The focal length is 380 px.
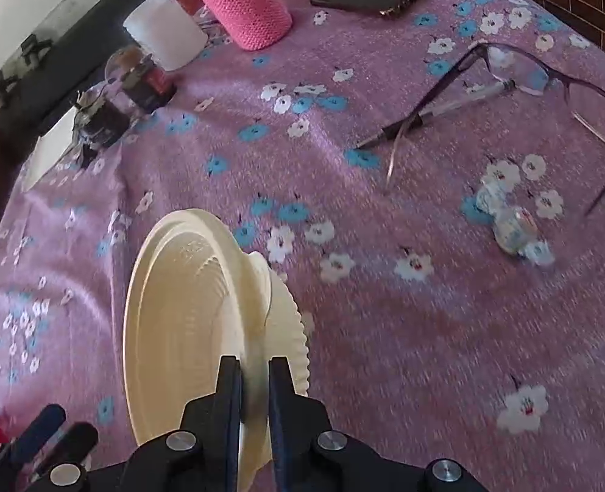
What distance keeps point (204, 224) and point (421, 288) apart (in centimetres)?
11.9

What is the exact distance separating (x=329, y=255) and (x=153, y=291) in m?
0.107

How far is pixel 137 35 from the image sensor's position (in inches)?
17.04

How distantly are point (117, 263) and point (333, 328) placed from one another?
0.207m

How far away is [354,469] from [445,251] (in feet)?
0.508

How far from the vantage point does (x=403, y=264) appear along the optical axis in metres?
0.207

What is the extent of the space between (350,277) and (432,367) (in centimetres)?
7.1

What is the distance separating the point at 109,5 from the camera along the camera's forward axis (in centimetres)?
115.8

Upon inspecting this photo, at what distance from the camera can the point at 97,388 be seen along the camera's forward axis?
0.847 ft

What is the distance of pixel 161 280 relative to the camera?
17.2cm

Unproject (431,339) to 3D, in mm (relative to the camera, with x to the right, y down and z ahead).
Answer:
(67, 46, 180)

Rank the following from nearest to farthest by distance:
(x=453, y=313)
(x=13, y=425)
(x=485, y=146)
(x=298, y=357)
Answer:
(x=298, y=357) → (x=453, y=313) → (x=485, y=146) → (x=13, y=425)

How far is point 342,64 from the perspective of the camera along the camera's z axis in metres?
0.322

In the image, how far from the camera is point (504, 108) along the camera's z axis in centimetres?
22.8

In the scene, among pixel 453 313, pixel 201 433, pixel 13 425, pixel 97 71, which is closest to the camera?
pixel 201 433

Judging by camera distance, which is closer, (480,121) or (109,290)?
(480,121)

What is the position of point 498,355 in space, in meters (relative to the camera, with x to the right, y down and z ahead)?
(0.098, 0.051, 0.161)

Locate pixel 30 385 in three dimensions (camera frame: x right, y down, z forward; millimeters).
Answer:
(-286, 148, 301)

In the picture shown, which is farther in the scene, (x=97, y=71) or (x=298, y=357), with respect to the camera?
(x=97, y=71)

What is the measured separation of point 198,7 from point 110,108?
730mm

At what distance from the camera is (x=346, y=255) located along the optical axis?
8.84 inches

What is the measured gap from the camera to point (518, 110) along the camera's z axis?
22.2 centimetres

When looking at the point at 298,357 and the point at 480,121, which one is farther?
the point at 480,121
